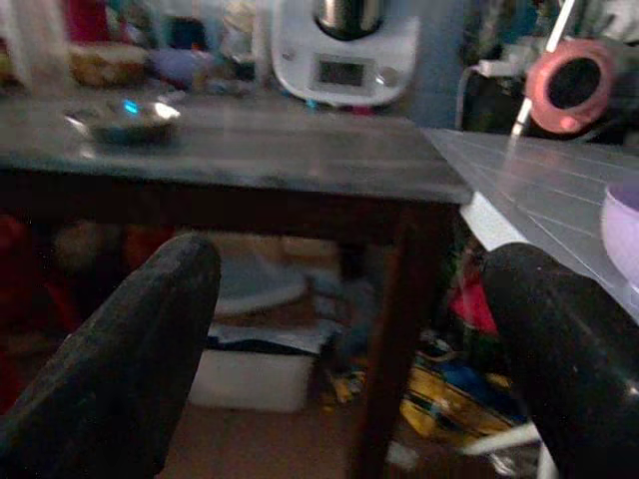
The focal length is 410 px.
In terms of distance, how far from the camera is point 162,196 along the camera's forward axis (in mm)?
442

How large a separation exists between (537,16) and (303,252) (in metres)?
0.688

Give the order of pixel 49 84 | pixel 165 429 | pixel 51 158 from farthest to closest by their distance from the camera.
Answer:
pixel 49 84
pixel 51 158
pixel 165 429

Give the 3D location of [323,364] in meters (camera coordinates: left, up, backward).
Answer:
(-0.012, -0.320, -0.986)

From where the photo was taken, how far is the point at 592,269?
29.9cm

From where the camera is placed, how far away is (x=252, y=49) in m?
0.940

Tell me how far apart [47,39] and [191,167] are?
473mm

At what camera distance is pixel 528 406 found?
8.1 cm

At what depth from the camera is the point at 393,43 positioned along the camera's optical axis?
77.8 cm

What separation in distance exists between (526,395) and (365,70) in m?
0.778

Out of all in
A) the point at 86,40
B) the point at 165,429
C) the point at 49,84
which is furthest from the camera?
the point at 86,40

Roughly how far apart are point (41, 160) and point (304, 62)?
51.0 cm

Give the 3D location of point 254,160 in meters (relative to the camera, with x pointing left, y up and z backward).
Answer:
(0.077, 0.088, -0.480)

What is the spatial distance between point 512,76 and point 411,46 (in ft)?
0.679

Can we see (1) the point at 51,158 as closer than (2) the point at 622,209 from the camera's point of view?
No

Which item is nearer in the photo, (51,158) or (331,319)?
(51,158)

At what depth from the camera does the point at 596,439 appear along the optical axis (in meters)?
0.063

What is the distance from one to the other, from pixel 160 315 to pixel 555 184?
539mm

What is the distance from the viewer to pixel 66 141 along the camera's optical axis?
486 mm

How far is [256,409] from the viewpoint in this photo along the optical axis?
994 mm

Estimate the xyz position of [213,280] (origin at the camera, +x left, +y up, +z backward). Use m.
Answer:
(0.025, -0.011, -0.095)

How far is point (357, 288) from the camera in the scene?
94.6cm

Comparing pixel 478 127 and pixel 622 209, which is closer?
pixel 622 209
